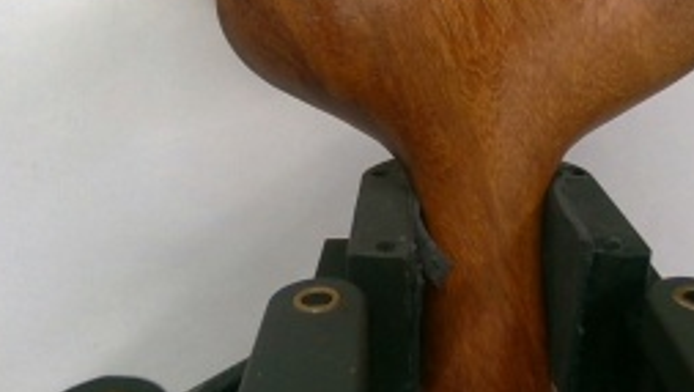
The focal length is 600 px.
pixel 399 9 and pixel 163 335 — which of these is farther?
pixel 163 335

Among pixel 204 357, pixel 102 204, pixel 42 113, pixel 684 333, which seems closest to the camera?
pixel 684 333

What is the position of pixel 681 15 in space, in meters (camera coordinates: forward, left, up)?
(0.077, -0.046, 0.025)

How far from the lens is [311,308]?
6.9 centimetres

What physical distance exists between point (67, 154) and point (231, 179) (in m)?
0.058

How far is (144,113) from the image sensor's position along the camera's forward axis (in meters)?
0.220

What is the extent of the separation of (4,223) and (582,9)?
0.185 metres

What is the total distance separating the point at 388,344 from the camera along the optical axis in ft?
0.238

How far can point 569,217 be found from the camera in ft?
0.236

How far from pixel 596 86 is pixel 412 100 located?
0.025 metres

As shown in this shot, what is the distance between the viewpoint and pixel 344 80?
0.267 feet

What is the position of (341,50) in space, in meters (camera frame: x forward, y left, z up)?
(0.080, 0.001, 0.019)

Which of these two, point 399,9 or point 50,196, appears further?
point 50,196

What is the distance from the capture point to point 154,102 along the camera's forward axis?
8.81 inches

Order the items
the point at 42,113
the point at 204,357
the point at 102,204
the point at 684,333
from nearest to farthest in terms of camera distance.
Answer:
1. the point at 684,333
2. the point at 204,357
3. the point at 102,204
4. the point at 42,113

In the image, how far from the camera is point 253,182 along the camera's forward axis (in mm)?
200

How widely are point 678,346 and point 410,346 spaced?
0.030 meters

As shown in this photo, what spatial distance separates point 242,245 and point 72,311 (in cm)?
5.0

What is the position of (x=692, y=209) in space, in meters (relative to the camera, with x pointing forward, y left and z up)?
(0.184, -0.113, -0.004)

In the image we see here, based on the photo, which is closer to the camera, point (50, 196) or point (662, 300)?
point (662, 300)

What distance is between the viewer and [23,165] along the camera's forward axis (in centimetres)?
20.9

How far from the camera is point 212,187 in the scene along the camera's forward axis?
0.200 metres

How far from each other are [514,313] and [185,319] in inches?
4.68
